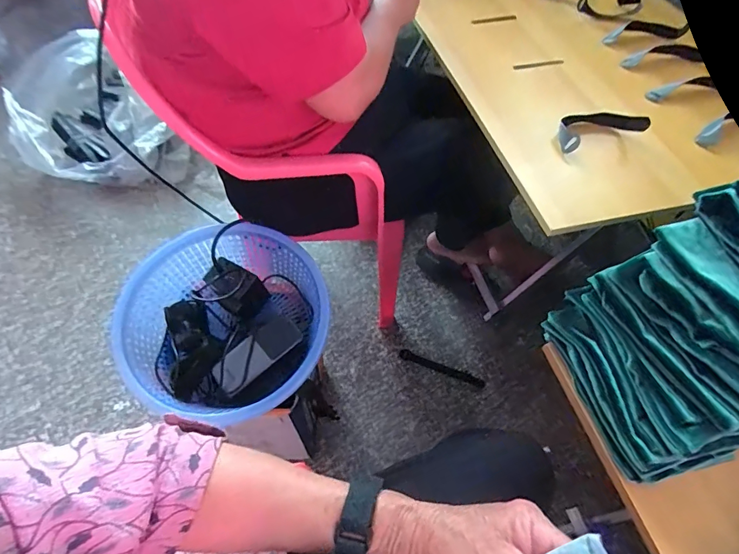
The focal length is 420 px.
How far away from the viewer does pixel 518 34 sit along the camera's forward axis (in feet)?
2.493

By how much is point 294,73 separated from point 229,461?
1.806ft

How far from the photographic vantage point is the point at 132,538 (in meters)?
0.270

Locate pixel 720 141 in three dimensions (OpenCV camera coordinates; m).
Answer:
(0.480, -0.185, 0.568)

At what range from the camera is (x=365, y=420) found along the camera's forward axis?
2.907 ft

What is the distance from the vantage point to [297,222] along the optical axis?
0.715 meters

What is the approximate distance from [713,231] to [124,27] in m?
0.793

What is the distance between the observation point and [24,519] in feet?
0.701

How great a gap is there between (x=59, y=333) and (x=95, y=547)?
896 millimetres

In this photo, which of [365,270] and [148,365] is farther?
[365,270]

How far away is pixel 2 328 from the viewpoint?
963 millimetres

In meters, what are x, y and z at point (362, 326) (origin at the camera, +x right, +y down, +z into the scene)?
(-0.018, 0.121, 1.004)

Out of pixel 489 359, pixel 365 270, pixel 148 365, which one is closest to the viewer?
pixel 148 365

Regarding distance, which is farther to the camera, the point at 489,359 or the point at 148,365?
the point at 489,359

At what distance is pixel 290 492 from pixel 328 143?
465 millimetres

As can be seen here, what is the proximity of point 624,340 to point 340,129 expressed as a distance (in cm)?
44.3

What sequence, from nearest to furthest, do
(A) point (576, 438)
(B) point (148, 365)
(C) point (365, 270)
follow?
(B) point (148, 365)
(A) point (576, 438)
(C) point (365, 270)

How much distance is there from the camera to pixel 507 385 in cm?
93.9

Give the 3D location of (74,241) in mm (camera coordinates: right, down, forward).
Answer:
(-781, -94, 1101)

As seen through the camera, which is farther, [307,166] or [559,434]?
[559,434]

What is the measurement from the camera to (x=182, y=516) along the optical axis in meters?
0.302

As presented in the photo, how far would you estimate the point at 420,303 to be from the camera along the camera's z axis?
1.049 metres

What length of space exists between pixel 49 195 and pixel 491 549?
4.564 ft
